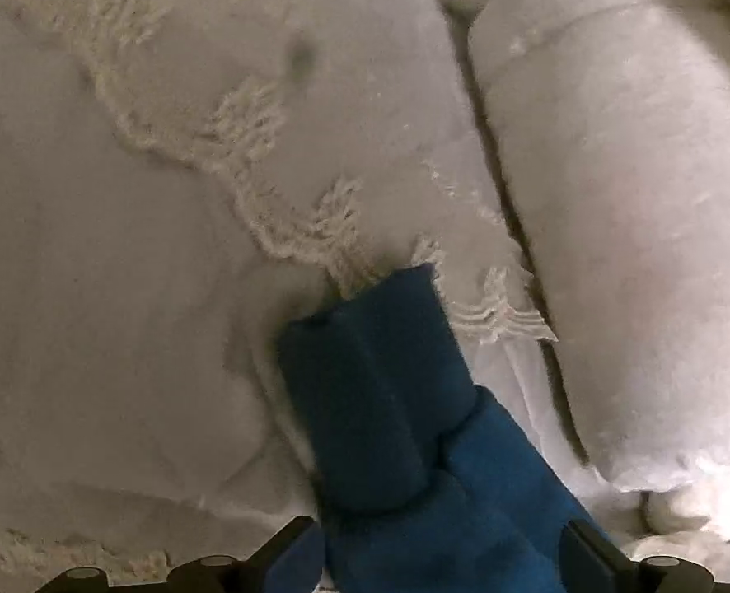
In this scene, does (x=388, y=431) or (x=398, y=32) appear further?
(x=398, y=32)

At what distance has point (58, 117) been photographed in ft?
0.466

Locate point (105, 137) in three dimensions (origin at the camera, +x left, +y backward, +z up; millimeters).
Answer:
(71, -152, 45)

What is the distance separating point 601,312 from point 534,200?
0.253 feet

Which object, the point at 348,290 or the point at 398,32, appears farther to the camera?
the point at 398,32

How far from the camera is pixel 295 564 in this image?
4.50 inches

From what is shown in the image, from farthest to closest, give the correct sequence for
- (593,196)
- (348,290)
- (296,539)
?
1. (593,196)
2. (348,290)
3. (296,539)

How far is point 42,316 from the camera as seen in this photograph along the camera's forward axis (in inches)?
5.57

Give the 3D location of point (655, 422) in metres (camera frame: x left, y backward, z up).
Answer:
(-0.133, -0.253, -0.056)

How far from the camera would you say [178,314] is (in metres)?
0.169

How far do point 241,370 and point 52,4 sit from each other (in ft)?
0.408

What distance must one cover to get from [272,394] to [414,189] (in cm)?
11.7

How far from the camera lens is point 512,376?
28.7 centimetres

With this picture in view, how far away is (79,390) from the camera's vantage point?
0.146m

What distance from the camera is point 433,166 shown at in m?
0.286

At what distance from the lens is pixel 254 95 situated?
0.189 meters

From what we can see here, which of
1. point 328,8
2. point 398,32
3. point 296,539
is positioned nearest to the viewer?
point 296,539

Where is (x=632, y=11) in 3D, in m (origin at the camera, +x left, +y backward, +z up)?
(-0.137, -0.282, 0.161)

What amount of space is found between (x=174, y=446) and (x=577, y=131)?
24.4 cm

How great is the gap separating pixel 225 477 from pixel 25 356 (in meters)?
0.069

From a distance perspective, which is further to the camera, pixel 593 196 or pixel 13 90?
pixel 593 196

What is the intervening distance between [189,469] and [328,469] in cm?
4.6

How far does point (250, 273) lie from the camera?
0.616 ft
